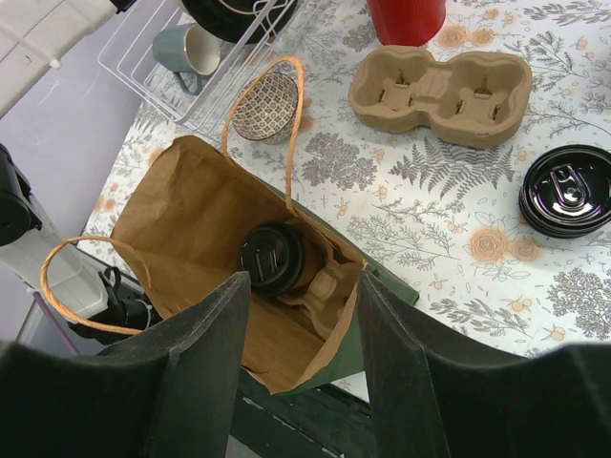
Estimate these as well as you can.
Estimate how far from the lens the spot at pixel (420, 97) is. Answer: ~46.3 cm
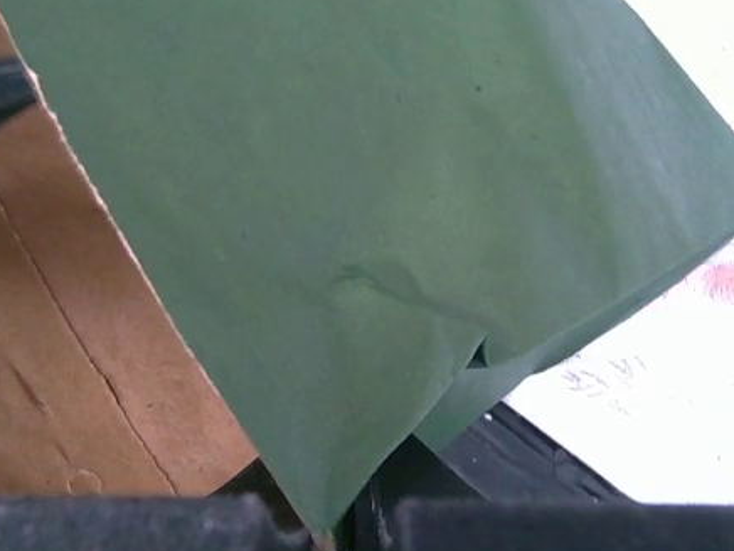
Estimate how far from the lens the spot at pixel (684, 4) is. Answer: ~30.0 cm
